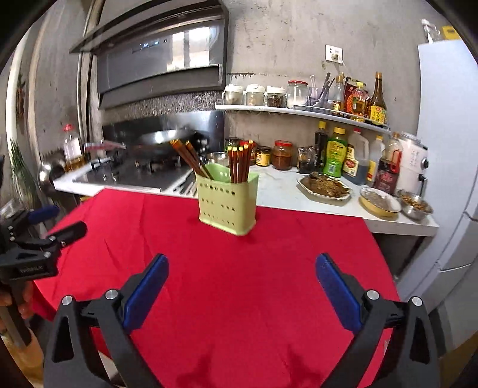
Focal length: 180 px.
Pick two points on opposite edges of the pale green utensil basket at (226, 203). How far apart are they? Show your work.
Physical span ≈ 16.2 cm
Opposite edges: (224, 230), (227, 167)
Span in the image = sqrt((227 - 224)^2 + (230 - 167)^2) = 63 px
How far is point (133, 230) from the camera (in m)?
0.429
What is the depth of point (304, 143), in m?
0.837
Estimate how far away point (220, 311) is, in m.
0.266
